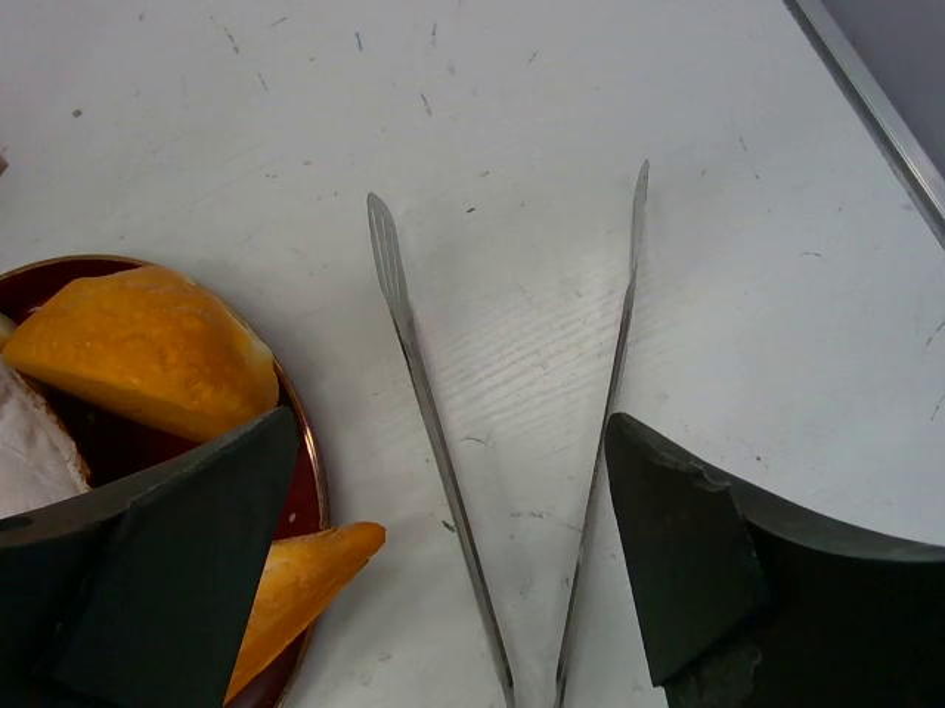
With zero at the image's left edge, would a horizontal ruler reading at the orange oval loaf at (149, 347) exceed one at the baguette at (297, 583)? No
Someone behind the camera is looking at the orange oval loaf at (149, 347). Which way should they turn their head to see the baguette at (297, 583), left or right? Right
